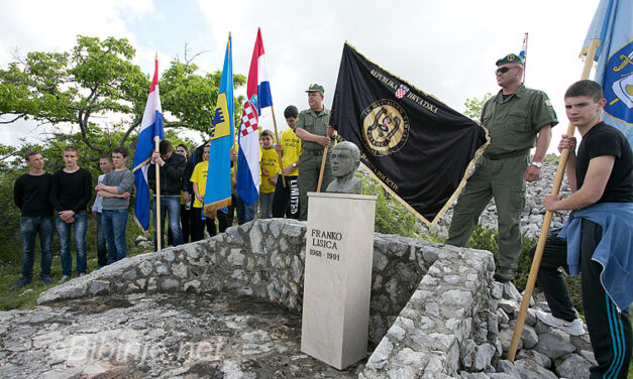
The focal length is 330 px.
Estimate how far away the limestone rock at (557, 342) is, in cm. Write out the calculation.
Edge pixels: (534, 348), (575, 348)
Real size ≈ 37.7 cm
Apparent size = 575 - 534 = 41 px
Distance from the camera = focal length * real size / apparent size = 330 * 37.7 / 41 = 303.4 cm
